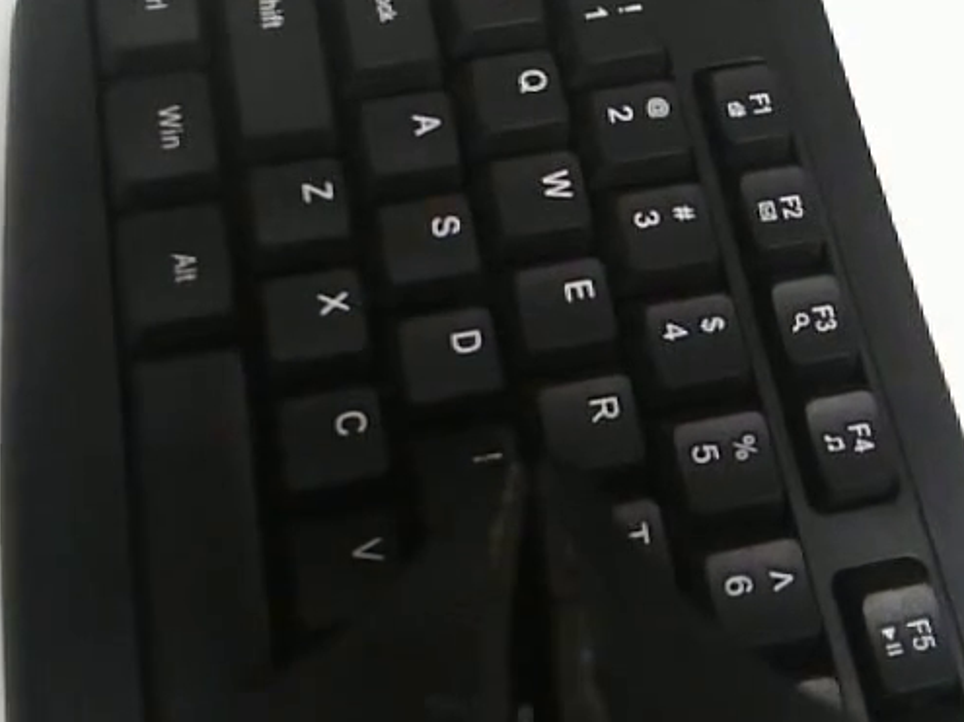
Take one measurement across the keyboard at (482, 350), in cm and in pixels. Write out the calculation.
Actual size: about 14.3 cm
Edge pixels: (4, 350), (933, 350)
Apparent size = 933 - 4 = 929 px
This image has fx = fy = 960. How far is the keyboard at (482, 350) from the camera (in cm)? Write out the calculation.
Distance from the camera = focal length * actual size / apparent size = 960 * 14.3 / 929 = 14.8 cm
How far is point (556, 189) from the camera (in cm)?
15.4
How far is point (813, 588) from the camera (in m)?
0.14
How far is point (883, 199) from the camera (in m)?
0.16
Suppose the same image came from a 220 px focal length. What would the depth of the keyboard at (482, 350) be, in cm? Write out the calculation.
Distance from the camera = focal length * actual size / apparent size = 220 * 14.3 / 929 = 3.4 cm
